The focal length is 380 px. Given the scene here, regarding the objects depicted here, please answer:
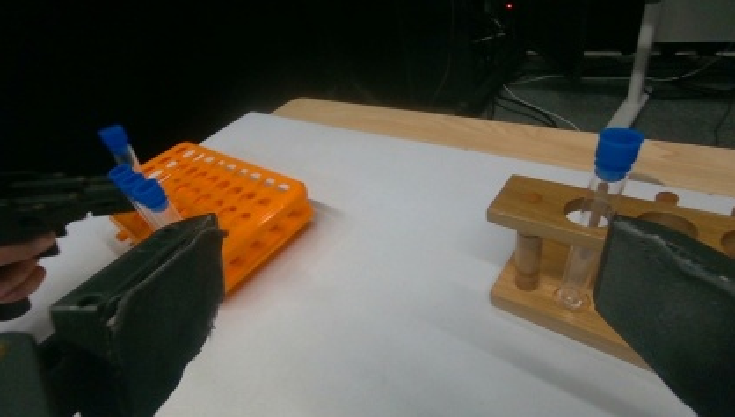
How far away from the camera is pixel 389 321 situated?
265 millimetres

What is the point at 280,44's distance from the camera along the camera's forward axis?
142.6 centimetres

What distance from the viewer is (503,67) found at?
5.923 feet

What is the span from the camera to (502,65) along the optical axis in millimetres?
1800

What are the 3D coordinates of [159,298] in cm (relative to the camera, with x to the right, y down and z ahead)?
(-3.5, 1.5, 6.4)

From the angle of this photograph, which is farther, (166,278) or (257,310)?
(257,310)

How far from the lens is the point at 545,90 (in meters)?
1.735

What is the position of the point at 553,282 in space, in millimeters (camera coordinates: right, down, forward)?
(117, 46, 239)

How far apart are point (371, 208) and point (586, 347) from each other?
0.207 metres

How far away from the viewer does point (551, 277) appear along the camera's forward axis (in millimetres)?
243

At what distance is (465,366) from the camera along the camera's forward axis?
228 millimetres

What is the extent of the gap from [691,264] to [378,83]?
1.663 metres

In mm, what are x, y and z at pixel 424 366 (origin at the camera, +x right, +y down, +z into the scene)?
(35, 97, 234)

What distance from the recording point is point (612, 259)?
0.081 meters

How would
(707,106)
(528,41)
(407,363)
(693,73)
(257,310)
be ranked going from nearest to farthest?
(407,363)
(257,310)
(707,106)
(693,73)
(528,41)

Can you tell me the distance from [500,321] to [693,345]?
0.190 meters

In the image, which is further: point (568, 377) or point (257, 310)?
point (257, 310)

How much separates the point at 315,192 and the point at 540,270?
0.807ft

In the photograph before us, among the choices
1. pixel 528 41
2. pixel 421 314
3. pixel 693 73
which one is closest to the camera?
pixel 421 314

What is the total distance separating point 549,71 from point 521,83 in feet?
0.555

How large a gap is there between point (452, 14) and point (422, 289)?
4.449ft

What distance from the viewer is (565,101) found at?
1.627 m

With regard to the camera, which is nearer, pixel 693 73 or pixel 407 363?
pixel 407 363
